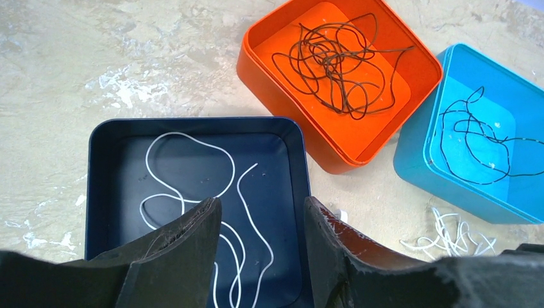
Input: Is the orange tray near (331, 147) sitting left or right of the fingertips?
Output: Right.
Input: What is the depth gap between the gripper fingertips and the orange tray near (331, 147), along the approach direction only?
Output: Around 114 millimetres.
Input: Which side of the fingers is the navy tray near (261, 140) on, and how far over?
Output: Left 9 millimetres.
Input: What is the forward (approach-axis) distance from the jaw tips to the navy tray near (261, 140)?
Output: Around 142 millimetres.
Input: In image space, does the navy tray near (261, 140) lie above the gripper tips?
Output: Yes.
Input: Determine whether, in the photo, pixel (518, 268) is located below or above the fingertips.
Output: Below.
